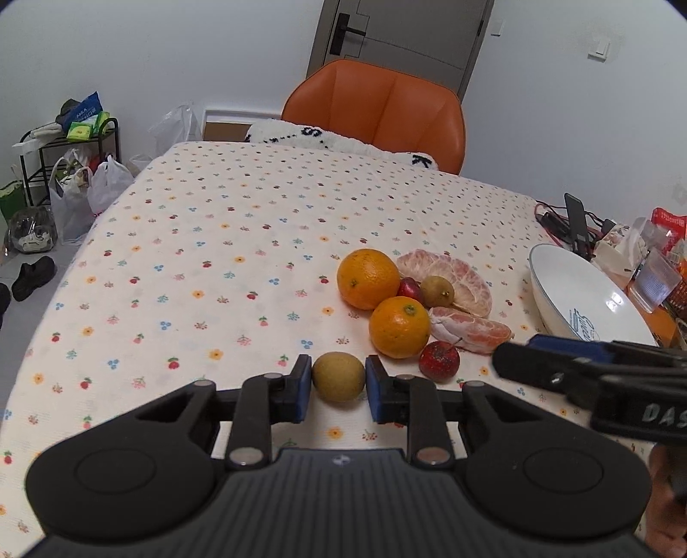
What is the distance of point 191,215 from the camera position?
268mm

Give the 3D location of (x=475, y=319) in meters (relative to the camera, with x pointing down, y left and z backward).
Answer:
(0.023, -0.096, -0.211)

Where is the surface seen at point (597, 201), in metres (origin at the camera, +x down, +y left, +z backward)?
(-0.299, -0.897, -0.820)

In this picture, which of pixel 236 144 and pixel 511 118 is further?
pixel 511 118

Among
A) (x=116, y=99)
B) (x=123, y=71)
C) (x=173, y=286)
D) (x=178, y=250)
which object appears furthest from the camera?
(x=116, y=99)

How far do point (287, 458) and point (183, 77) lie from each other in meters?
1.77

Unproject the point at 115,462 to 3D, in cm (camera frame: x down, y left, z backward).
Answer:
(3.7, 4.8, -4.7)

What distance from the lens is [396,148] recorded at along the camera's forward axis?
0.78m

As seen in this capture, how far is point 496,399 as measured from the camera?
0.09 meters

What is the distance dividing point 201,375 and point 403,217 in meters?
0.27

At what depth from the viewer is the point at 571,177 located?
92.2cm

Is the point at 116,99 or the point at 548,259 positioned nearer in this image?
the point at 548,259

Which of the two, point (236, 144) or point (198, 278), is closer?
point (198, 278)

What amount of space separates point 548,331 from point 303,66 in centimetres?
162.3

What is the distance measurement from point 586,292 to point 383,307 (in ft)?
1.00

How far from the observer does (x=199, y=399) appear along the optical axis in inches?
3.28

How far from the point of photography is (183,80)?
122.5 centimetres

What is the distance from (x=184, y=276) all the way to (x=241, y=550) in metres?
0.20

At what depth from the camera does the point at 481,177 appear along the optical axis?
1442 millimetres

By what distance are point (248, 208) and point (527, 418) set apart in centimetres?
28.7

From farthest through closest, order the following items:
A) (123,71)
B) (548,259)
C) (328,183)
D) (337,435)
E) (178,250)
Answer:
1. (123,71)
2. (328,183)
3. (548,259)
4. (178,250)
5. (337,435)

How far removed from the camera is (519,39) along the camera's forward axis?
3.332ft

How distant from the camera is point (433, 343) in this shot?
7.59 inches
